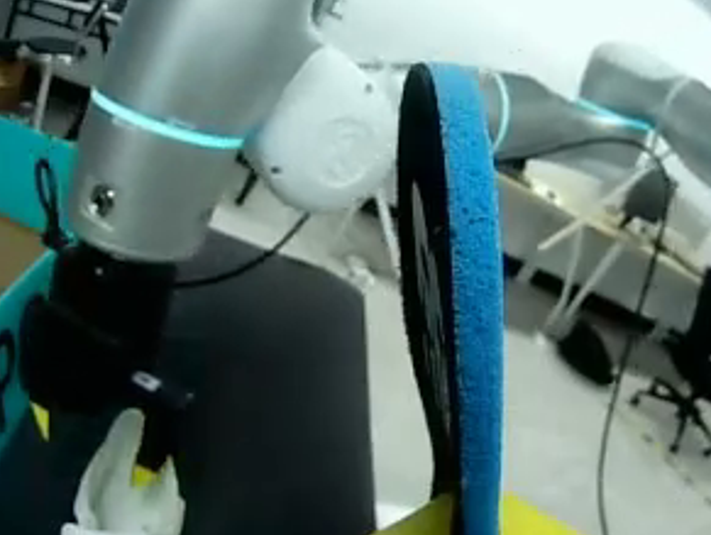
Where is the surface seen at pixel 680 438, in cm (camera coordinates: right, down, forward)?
(178.6, 96.8, 235.8)

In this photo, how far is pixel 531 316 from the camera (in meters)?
3.124

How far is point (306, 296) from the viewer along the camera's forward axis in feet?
2.798

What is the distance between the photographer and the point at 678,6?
2485 millimetres

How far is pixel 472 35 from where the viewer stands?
2.715 metres

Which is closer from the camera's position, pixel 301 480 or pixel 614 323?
pixel 301 480

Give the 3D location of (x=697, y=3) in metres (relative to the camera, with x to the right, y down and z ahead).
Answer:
(2.051, -1.772, 2.452)

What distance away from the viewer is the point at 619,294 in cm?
355.9

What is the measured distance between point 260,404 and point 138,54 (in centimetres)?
46.4

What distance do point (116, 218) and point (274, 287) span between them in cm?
58.3

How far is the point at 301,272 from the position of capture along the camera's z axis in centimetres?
91.1

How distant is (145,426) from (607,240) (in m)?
3.313

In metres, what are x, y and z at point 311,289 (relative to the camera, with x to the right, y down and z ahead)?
(-0.075, 0.037, 0.878)

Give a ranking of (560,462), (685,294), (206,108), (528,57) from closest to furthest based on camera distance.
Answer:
(206,108), (560,462), (528,57), (685,294)

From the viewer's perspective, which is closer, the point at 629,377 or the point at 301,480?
the point at 301,480

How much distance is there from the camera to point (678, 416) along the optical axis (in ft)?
8.712

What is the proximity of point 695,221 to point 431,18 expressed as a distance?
2.370 metres

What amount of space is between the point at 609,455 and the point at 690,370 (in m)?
0.959

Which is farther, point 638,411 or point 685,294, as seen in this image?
point 685,294

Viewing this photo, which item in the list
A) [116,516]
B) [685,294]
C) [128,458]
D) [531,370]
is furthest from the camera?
[685,294]

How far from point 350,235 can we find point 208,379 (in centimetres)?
248.0

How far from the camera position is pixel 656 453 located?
88.89 inches

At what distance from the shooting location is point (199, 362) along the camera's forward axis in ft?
2.048
